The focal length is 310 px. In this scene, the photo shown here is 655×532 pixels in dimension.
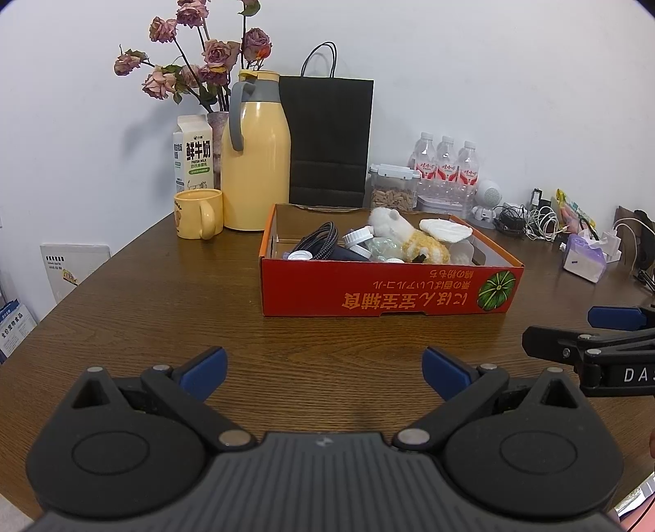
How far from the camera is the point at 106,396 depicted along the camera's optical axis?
0.066 meters

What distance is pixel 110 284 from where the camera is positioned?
1.193 feet

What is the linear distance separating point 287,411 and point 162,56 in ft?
3.032

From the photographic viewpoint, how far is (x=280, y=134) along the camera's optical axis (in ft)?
1.749

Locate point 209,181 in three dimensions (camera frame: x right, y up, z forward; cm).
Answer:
(-26.1, 20.7, 63.0)

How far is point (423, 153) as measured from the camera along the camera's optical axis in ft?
2.355

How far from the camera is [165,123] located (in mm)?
701

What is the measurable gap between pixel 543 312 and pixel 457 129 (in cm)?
56.8

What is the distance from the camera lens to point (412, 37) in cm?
60.4

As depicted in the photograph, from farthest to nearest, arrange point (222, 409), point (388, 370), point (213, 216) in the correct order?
point (213, 216) → point (388, 370) → point (222, 409)

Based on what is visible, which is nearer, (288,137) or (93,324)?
(93,324)

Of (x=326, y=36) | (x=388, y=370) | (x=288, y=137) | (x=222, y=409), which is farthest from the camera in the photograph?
(x=326, y=36)

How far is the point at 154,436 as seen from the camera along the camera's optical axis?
5.3 centimetres

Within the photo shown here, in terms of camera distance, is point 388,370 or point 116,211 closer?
point 388,370

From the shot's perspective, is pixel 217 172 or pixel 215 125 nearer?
pixel 215 125

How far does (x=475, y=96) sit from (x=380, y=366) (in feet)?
2.577

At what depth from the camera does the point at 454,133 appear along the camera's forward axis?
722mm

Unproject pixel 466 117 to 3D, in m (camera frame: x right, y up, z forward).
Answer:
(0.386, 0.430, 0.699)

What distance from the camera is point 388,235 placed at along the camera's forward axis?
0.425 metres

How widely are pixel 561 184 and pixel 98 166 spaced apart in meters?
1.514

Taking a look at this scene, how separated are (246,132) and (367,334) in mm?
407

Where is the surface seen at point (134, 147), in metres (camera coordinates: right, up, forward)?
(-0.569, 0.374, 0.723)

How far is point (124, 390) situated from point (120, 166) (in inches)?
37.36
